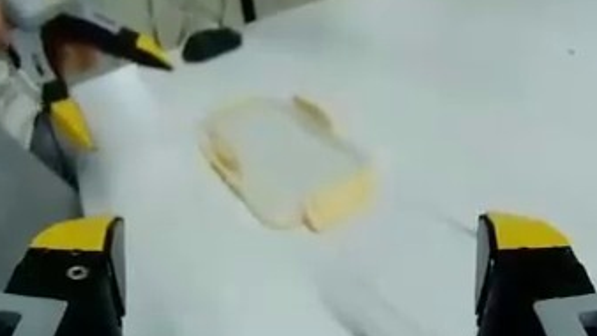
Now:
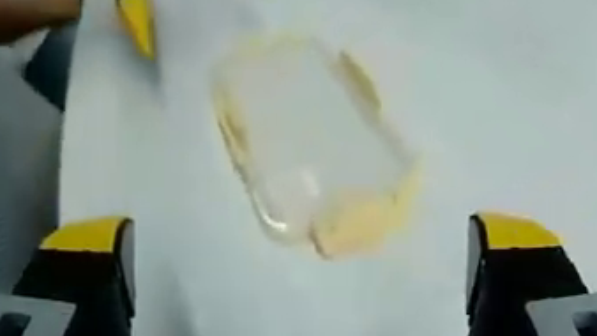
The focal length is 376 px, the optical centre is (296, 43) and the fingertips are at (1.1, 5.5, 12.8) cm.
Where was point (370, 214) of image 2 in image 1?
[342, 199]
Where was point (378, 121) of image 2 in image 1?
[332, 137]
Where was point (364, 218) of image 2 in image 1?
[338, 202]
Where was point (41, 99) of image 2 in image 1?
[57, 178]
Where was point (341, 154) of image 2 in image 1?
[309, 165]
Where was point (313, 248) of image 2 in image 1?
[305, 228]
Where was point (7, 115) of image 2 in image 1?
[33, 188]
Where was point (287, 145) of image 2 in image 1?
[265, 168]
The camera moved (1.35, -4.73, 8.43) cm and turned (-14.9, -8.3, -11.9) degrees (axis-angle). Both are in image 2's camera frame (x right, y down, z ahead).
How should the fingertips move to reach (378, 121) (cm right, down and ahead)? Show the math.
Same point in image 1: (332, 137)
Lens distortion: small
With the camera's turn undone = (332, 137) rotated by (14.9, 8.3, 11.9) degrees = (376, 50)
Parallax in y = 50 − 121 = -71 px
Pixels from centre = 50 − 43 = 7 px
Depth = (focal length × move down − pixels from centre × move ahead) ÷ parallax = (376 × (-4.73) − 7 × 8.43) ÷ (-71) = (-1778.48 − 59.01) ÷ (-71) = -1837.49 ÷ (-71) = 25.9 cm
Right of the camera ≈ 5.8 cm
Down from the camera ≈ 5.5 cm
Offset = (right, down, depth) − fingertips = (5.8, 5.5, 25.9) − (1.1, 5.5, 12.8) = (4.7, 0.0, 13.1) cm
Would closing now pinch that exact spot? no
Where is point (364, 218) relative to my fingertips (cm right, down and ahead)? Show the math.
Same point in image 1: (338, 202)
Lens distortion: significant, but it mostly cancels in the depth
With the camera's turn undone = (338, 202) rotated by (14.9, 8.3, 11.9) degrees = (367, 109)
Parallax in y = 109 − 218 = -109 px
Pixels from centre = 109 − 43 = 66 px
Depth = (focal length × move down − pixels from centre × move ahead) ÷ parallax = (376 × (-4.73) − 66 × 8.43) ÷ (-109) = (-1778.48 − 556.38) ÷ (-109) = -2334.86 ÷ (-109) = 21.4 cm
Right of the camera ≈ 4.3 cm
Down from the camera ≈ 10.9 cm
Offset = (right, down, depth) − fingertips = (4.3, 10.9, 21.4) − (1.1, 5.5, 12.8) = (3.2, 5.4, 8.6) cm
Would closing now pinch that exact spot? no
